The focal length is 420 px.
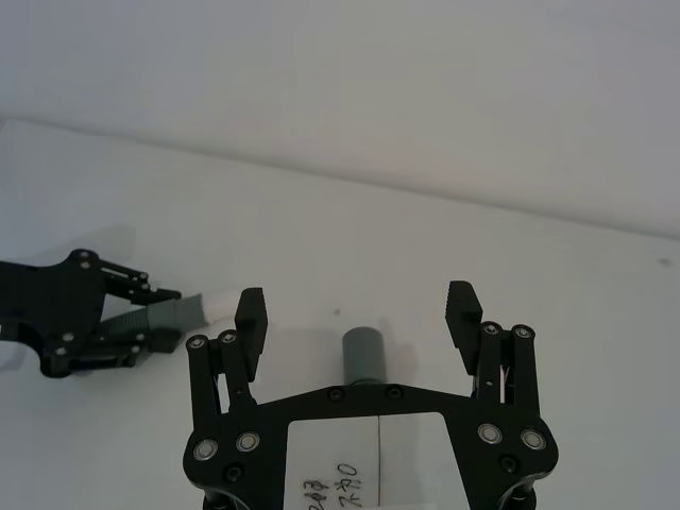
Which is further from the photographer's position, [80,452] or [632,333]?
[632,333]

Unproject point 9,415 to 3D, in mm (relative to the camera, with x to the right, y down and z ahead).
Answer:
(-210, 102, 261)

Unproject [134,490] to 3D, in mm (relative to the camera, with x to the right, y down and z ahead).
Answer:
(-117, 133, 232)

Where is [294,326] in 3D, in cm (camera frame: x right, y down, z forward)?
(-3.4, 5.2, 30.2)

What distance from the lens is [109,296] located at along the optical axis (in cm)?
31.9

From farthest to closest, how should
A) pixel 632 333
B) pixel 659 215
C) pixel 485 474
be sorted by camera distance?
pixel 659 215 → pixel 632 333 → pixel 485 474

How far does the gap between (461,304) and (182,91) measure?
0.361 m

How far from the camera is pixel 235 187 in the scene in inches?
16.04

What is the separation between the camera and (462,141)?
366 millimetres

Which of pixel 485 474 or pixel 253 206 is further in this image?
pixel 253 206

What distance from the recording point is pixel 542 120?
0.336 metres

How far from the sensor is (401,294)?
31.9cm

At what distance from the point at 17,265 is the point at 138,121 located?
251mm

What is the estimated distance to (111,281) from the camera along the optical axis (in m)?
0.278

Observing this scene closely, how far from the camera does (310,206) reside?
388 mm

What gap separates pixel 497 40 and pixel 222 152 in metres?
0.286

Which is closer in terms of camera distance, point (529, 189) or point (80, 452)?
point (80, 452)

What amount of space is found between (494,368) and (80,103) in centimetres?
49.7

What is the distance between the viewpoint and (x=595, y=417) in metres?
0.254

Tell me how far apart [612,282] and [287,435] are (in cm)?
31.3

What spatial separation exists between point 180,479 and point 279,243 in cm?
18.7

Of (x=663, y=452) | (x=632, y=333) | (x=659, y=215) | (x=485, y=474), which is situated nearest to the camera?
(x=485, y=474)

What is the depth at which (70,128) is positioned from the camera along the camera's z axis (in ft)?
1.574
